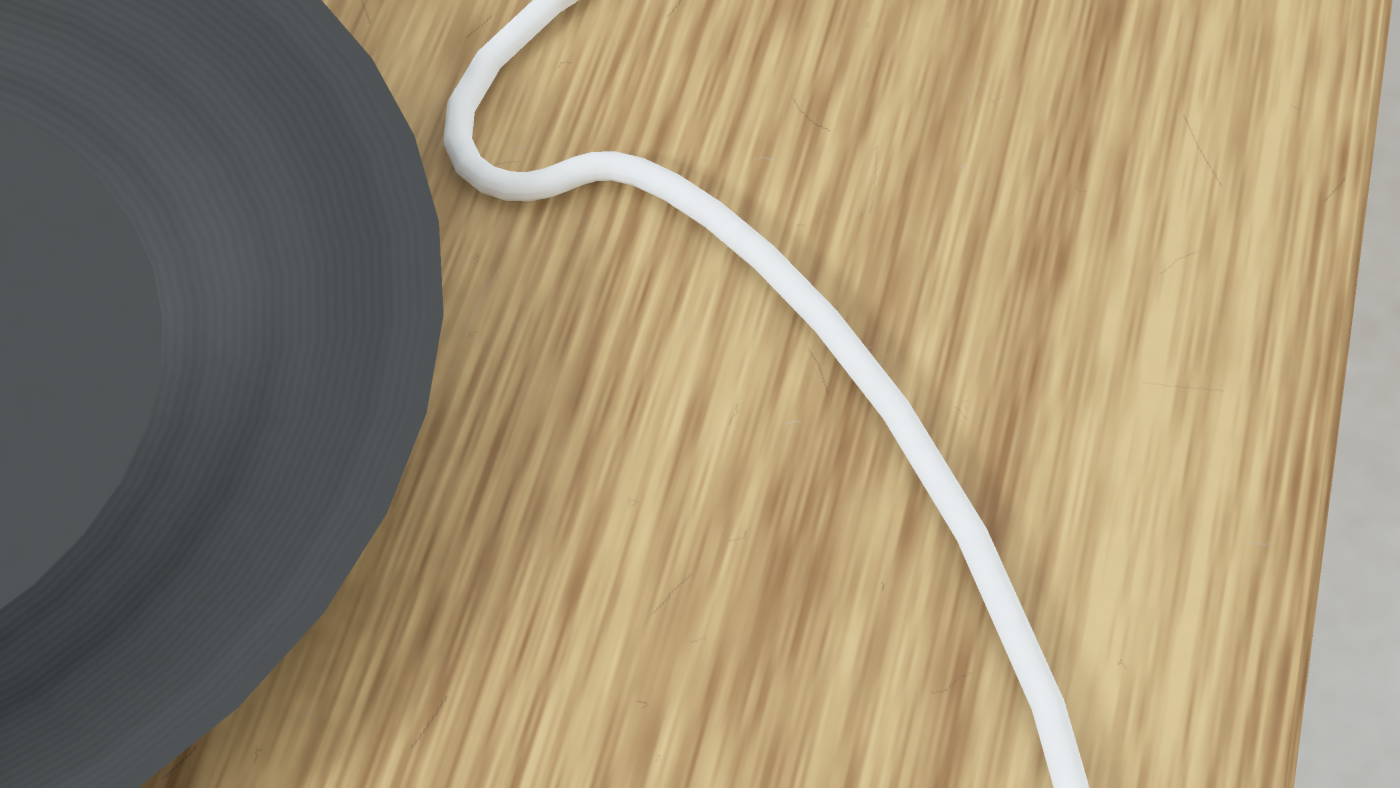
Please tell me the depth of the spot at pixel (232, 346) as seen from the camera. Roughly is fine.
0.49 m

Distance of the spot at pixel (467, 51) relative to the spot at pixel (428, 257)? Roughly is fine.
0.07 m

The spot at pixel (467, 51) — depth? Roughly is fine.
0.55 m

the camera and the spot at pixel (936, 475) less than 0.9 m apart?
yes

